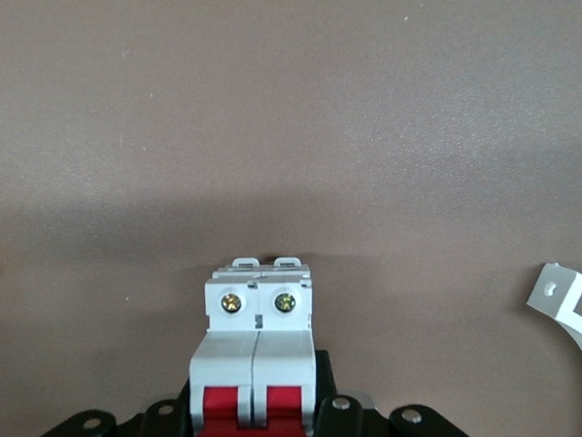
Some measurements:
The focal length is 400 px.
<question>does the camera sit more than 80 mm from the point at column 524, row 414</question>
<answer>Yep.</answer>
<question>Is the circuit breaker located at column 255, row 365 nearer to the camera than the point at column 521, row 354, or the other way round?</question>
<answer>The circuit breaker located at column 255, row 365.</answer>
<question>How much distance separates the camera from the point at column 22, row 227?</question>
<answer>Approximately 182 mm.</answer>
